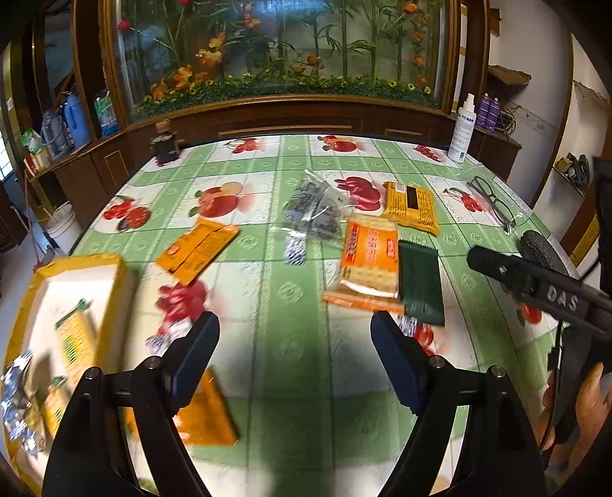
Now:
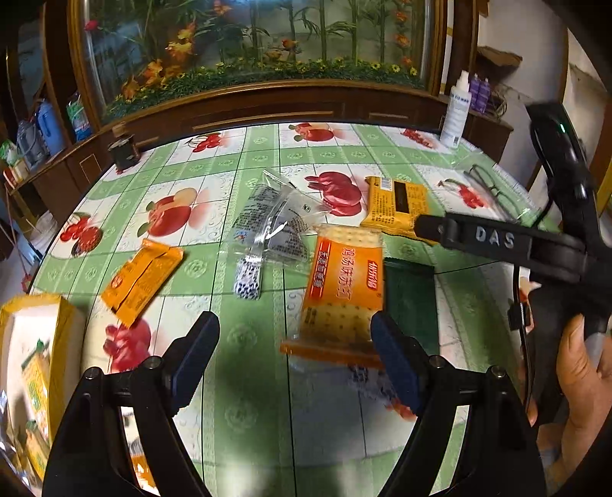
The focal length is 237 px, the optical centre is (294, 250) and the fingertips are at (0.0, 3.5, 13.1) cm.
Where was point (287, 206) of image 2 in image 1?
[326, 196]
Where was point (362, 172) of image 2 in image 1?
[381, 179]
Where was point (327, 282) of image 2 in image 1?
[358, 251]
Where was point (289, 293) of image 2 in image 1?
[326, 261]
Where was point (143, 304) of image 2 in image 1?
[201, 267]
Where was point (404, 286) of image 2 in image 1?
[414, 260]
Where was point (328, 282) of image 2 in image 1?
[359, 251]
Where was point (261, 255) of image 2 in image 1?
[306, 232]
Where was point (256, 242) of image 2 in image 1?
[303, 221]
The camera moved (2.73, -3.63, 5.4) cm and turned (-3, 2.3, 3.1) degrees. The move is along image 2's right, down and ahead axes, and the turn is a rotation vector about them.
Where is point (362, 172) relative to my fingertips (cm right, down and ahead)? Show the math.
Same point in image 1: (381, 179)
Lens distortion: too large to triangulate
Depth ≈ 29.7 cm
Right of the camera ≈ 9.3 cm
Down from the camera ≈ -10.5 cm
From the fingertips = (right, down, depth) - fingertips = (9.3, -10.5, 29.7) - (0.0, 3.5, 13.1) = (9.3, -14.0, 16.6) cm
Between the fingers? no
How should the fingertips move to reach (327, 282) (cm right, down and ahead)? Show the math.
Same point in image 1: (358, 251)
Lens distortion: small
Without the rotation = (358, 251) rotated by (3, -2.3, -3.1) degrees = (348, 235)
Parallax in y = 235 - 282 = -47 px
Pixels from centre = 235 - 250 = -15 px
Depth = (focal length · move down - pixels from centre · move ahead) / parallax = (237 · (-3.63) - (-15) · 5.4) / (-47) = (-860.31 - (-81)) / (-47) = -779.31 / (-47) = 16.6 cm
Right of the camera = (x - centre x) · depth / focal length = (327 - 294) · 16.6 / 237 = 2.3 cm
Down from the camera = (y - centre y) · depth / focal length = (282 - 250) · 16.6 / 237 = 2.2 cm
From the fingertips = (right, down, depth) - fingertips = (2.3, 2.2, 16.6) - (0.0, 3.5, 13.1) = (2.3, -1.3, 3.5) cm
Between the fingers? no
